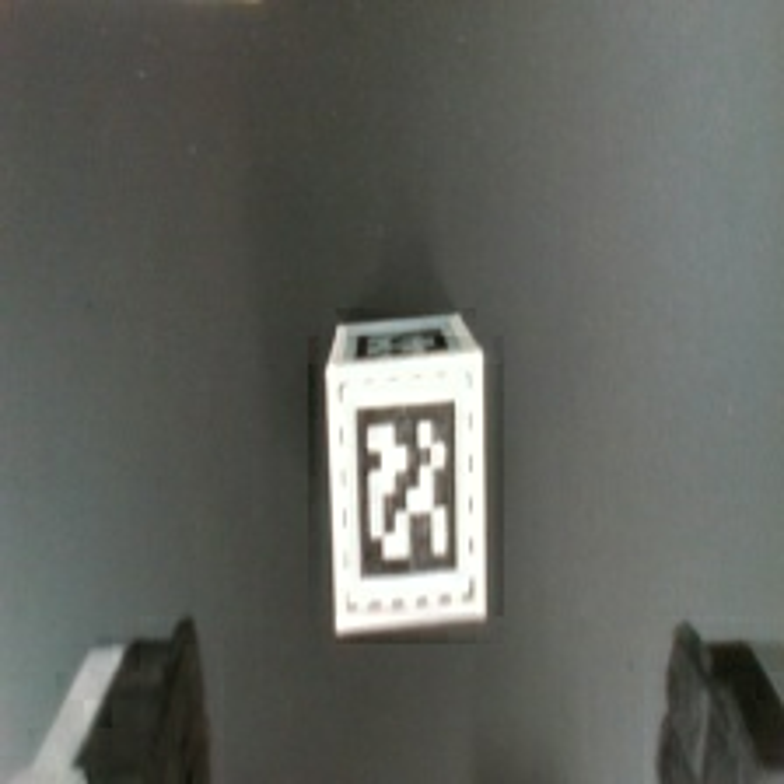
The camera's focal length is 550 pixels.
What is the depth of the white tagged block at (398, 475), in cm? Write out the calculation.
Actual span ≈ 3.0 cm
Endpoints: (330, 477), (480, 473)
Span in pixels = √((480 - 330)² + (477 - 473)²) = 150 px
Depth = focal length · actual span / span in pixels = 550 · 3.0 / 150 = 11.0 cm
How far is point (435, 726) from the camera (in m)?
0.15
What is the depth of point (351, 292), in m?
0.14
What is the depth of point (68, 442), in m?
0.14
